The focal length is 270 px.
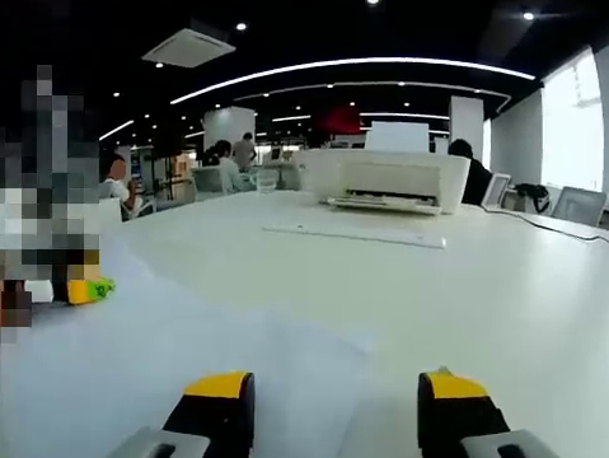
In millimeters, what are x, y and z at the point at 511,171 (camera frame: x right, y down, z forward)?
(3925, -1245, 3960)

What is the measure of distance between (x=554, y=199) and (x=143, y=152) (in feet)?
24.48

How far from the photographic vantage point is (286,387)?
0.391ft

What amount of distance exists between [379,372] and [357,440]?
0.155ft

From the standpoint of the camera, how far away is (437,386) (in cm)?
7.4

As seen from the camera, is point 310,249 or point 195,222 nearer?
point 310,249

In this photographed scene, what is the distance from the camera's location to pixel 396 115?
17.463ft

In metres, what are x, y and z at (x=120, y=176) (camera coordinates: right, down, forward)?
(-1.966, -0.601, 2.321)

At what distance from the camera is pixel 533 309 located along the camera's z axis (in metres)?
0.16

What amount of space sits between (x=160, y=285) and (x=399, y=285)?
23.5 centimetres

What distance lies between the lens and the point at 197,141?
18.542ft

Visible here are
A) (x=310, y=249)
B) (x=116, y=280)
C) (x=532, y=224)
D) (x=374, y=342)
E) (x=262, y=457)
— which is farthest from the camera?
(x=532, y=224)

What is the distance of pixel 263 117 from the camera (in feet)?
18.80

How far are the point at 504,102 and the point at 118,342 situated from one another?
6.33 m

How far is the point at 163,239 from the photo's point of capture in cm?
41.9

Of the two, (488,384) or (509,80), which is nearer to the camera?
(488,384)

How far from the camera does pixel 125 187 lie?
2254 mm

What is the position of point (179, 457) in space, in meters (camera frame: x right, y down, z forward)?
(-0.036, 0.058, 0.045)

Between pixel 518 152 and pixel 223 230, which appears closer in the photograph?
pixel 223 230

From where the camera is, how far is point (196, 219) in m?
0.58

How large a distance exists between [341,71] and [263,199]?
449.2 cm

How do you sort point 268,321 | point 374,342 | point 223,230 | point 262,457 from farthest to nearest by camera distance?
1. point 223,230
2. point 268,321
3. point 374,342
4. point 262,457

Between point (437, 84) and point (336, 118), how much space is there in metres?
2.67
